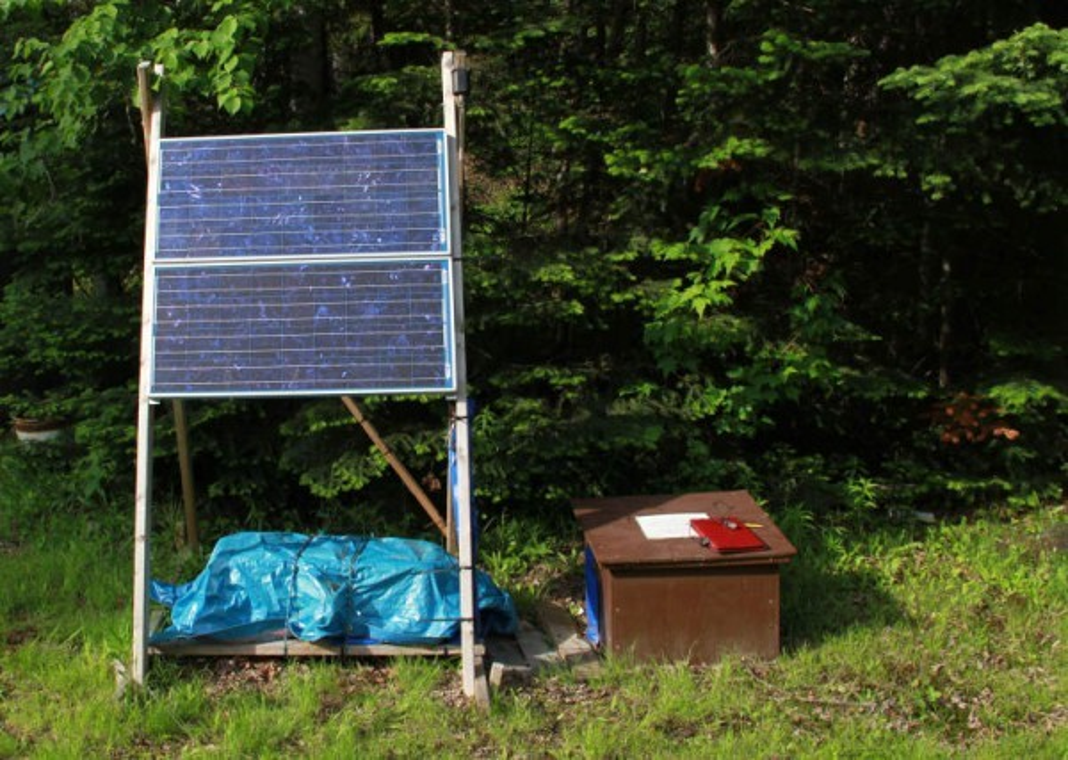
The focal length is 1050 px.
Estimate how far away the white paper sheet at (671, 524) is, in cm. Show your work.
Endpoints: (635, 521), (708, 517)
Actual span: about 34.3 cm
Span in the image = sqrt((708 - 635)^2 + (521 - 517)^2) = 73 px
Depth = focal length * actual span / span in the image = 1050 * 34.3 / 73 = 493.4 cm
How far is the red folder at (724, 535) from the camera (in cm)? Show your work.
Endpoints: (690, 521), (768, 547)
Actual span: about 36.6 cm
Span in the image = sqrt((768 - 690)^2 + (547 - 521)^2) = 82 px
Depth = focal length * actual span / span in the image = 1050 * 36.6 / 82 = 468.7 cm
